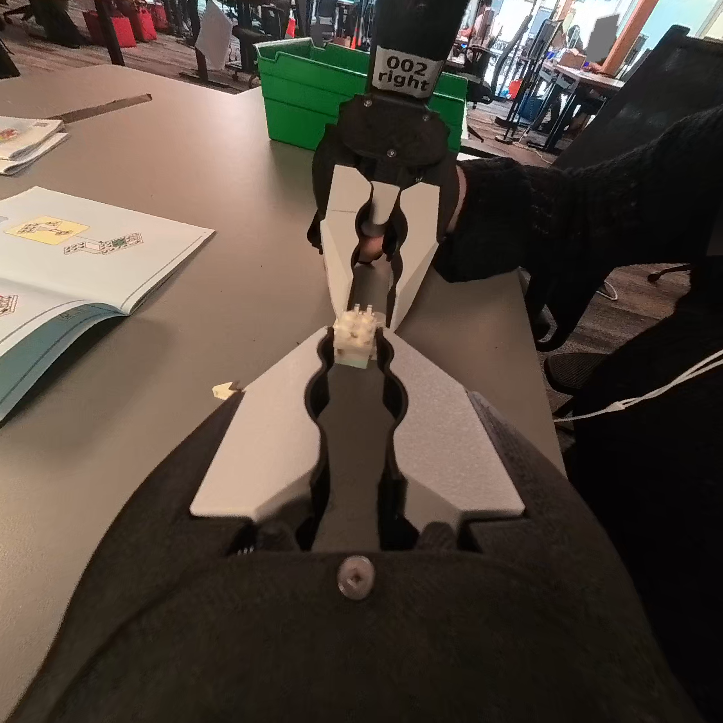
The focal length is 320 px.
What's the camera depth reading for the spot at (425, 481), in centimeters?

6.9

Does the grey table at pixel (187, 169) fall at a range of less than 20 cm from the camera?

No.

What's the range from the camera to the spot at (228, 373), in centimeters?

20.0

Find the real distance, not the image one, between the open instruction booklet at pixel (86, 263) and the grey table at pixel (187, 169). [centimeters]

20.6

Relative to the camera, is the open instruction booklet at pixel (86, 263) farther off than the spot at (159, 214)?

No.

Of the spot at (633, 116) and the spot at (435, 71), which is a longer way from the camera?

spot at (633, 116)

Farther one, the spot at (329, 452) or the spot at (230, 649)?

spot at (329, 452)

